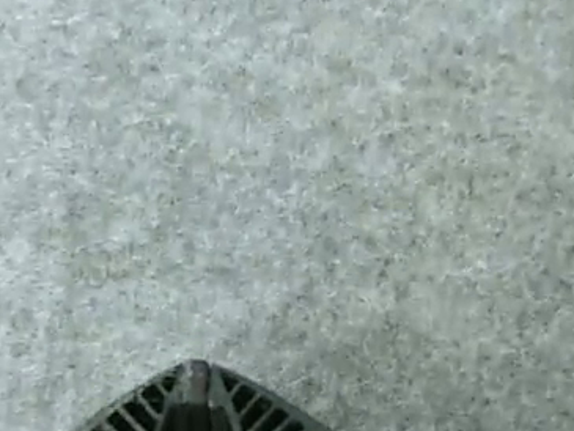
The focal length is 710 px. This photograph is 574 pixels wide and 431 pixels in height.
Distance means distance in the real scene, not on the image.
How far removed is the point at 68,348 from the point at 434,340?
75 millimetres

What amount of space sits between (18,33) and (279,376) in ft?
0.320

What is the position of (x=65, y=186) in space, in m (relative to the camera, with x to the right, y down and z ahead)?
(-0.048, -0.006, 0.153)

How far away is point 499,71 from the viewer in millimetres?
151

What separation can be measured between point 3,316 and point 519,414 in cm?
10.6

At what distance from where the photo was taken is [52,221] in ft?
0.498

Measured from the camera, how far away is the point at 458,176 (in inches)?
5.76

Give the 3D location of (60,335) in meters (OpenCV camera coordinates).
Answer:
(-0.047, 0.025, 0.145)

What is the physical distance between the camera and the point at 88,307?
14.7 centimetres

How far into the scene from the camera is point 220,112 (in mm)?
154

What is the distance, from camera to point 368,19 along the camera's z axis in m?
0.156

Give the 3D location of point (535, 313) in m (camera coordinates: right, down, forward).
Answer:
(0.048, 0.019, 0.139)

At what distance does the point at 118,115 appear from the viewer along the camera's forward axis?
6.16 inches

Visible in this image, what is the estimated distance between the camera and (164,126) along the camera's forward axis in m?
0.155

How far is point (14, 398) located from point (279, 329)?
2.24 inches

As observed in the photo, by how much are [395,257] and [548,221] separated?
0.030 metres

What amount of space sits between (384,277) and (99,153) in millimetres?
67

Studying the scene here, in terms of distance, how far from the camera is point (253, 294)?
0.474ft
